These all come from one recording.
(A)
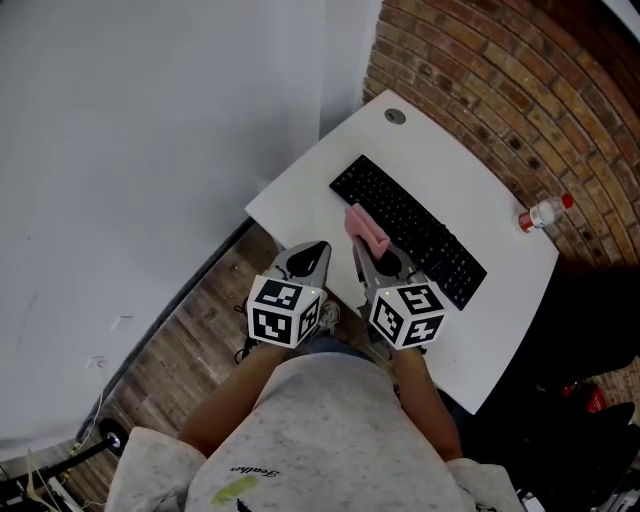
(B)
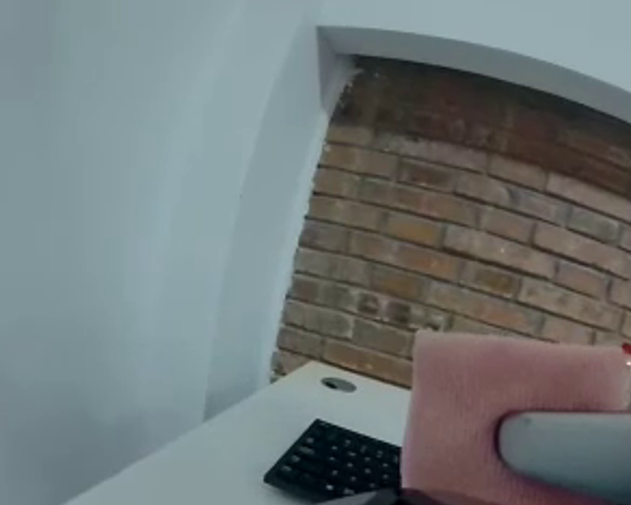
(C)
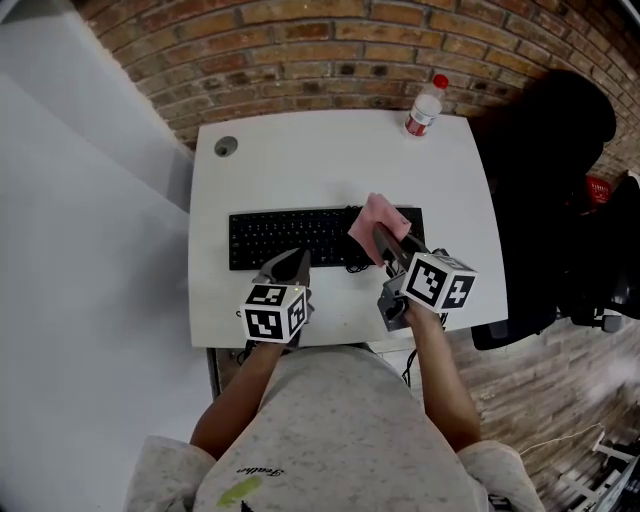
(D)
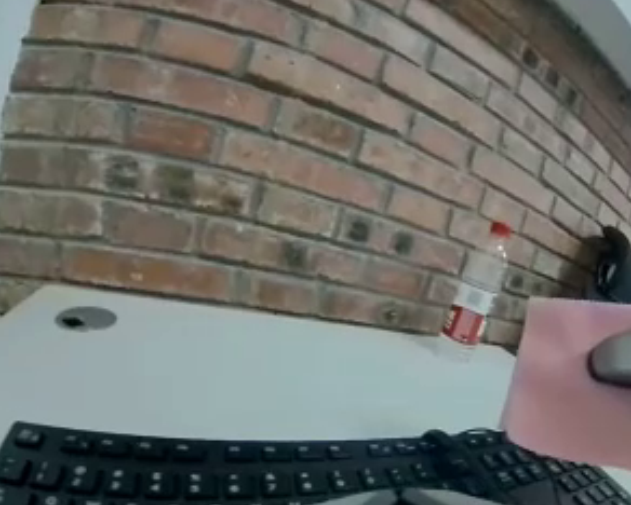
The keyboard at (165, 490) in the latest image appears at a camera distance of 12.5 cm.
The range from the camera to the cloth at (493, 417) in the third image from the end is 10.7 cm.
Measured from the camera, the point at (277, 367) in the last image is 32.5 cm away.
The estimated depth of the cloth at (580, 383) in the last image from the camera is 12.8 cm.
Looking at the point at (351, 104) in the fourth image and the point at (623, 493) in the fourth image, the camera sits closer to the point at (623, 493) in the fourth image.
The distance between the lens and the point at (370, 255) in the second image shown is 67.7 cm.
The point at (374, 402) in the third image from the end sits 51.0 cm from the camera.
